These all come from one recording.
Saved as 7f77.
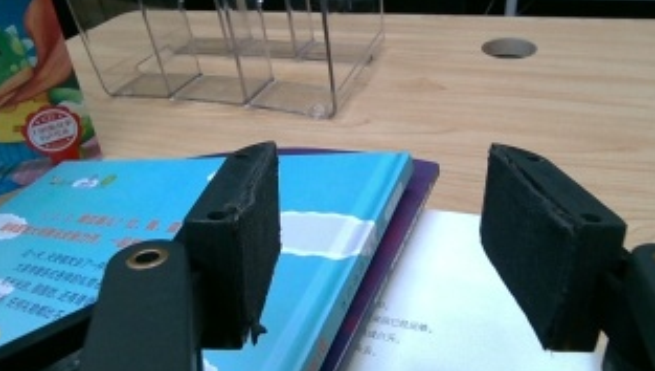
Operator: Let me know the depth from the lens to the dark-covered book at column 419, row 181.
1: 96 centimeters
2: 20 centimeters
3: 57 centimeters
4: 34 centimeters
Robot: 2
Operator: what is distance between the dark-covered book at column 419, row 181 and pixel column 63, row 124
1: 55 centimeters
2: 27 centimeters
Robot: 2
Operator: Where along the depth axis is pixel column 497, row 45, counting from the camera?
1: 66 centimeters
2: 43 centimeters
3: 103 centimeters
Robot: 2
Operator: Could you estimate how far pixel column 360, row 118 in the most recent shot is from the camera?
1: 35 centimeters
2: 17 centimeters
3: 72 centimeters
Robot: 1
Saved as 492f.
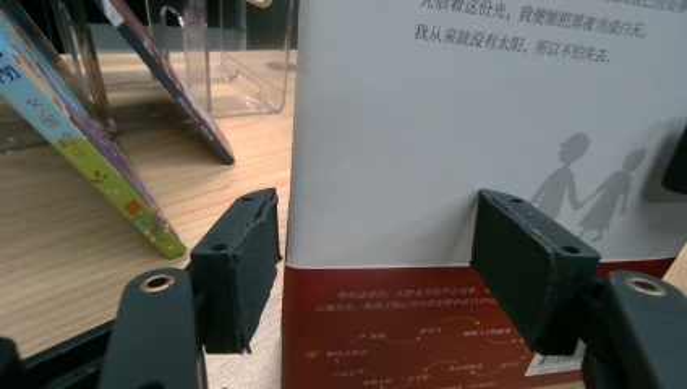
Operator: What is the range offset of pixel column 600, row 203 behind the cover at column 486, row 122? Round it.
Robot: 2 centimeters
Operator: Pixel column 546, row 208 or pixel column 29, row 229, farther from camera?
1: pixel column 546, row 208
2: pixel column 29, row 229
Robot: 2
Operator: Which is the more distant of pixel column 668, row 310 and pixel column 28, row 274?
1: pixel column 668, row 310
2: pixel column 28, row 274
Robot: 2
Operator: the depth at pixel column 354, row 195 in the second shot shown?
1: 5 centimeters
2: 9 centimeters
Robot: 2
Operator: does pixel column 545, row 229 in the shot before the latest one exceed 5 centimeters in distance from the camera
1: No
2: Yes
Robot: 2
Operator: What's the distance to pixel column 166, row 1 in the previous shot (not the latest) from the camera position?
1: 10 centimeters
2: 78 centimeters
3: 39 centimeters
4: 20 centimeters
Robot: 3
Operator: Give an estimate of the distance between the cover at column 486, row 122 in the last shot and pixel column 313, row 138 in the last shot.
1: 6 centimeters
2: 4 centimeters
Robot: 2
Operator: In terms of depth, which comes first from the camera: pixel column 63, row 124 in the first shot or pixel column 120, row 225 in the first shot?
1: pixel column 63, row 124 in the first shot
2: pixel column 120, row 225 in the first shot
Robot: 2
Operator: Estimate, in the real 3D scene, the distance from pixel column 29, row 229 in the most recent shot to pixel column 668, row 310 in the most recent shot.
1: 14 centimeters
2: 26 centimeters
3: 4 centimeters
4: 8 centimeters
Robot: 2
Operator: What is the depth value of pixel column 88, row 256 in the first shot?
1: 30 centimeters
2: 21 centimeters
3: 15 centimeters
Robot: 2
